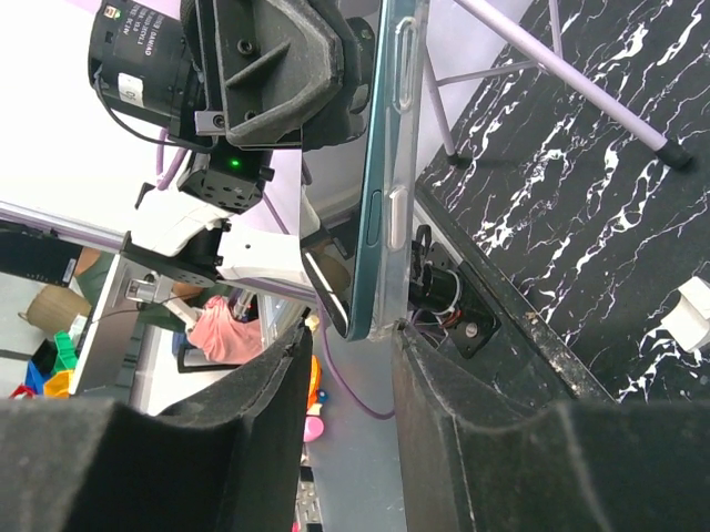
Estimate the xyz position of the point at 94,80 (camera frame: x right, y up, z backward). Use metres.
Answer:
(-0.148, 0.108, -0.244)

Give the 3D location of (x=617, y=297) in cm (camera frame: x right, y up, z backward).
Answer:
(25.3, -2.6, -41.7)

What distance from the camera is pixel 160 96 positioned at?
251 mm

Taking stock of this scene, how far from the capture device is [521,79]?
0.628 meters

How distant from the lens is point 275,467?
8.0 cm

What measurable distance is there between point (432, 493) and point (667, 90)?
20.51 inches

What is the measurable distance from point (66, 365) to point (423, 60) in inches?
114.10

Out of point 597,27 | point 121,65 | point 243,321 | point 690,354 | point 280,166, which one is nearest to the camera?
point 121,65

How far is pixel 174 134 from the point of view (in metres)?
0.275

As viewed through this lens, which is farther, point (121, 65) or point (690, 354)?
point (690, 354)

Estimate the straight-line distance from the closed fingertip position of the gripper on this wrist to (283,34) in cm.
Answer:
10.6

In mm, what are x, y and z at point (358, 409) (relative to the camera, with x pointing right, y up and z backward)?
(6, -239, -748)

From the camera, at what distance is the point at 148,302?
95.0 cm

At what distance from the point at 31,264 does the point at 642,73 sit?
3.310 ft

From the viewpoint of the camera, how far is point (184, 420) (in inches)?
2.57

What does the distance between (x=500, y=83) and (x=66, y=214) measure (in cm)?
73.8

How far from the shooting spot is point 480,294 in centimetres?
58.1

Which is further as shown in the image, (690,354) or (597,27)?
(597,27)

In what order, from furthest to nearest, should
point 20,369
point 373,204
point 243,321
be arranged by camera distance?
1. point 20,369
2. point 243,321
3. point 373,204

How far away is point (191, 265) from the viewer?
0.533m

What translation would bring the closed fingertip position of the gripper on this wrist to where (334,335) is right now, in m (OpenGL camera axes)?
(-0.043, -0.115, -0.760)

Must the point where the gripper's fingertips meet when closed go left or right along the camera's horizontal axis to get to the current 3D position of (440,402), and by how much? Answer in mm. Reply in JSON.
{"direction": "right", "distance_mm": 17}

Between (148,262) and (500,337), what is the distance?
433 mm

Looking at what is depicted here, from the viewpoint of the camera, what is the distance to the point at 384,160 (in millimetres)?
116

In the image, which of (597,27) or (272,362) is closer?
(272,362)

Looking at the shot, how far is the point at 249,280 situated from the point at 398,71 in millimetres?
786

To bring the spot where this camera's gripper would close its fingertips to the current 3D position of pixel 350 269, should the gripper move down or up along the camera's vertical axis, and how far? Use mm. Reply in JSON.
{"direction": "up", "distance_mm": 20}
